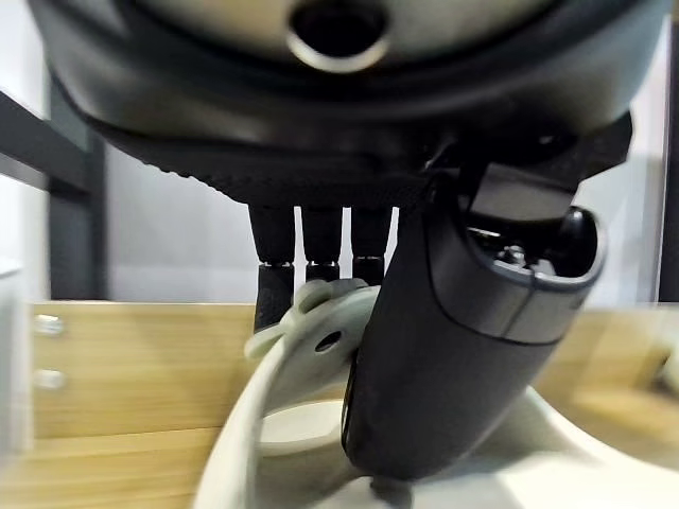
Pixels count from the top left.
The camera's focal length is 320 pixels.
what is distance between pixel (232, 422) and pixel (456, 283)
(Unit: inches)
3.5 in

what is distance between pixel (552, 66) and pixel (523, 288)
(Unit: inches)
1.2 in

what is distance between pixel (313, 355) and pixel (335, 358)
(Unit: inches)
0.3 in

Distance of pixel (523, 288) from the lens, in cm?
5.0 cm

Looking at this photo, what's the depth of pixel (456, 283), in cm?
5.4 cm

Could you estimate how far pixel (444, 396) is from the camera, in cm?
6.7 cm

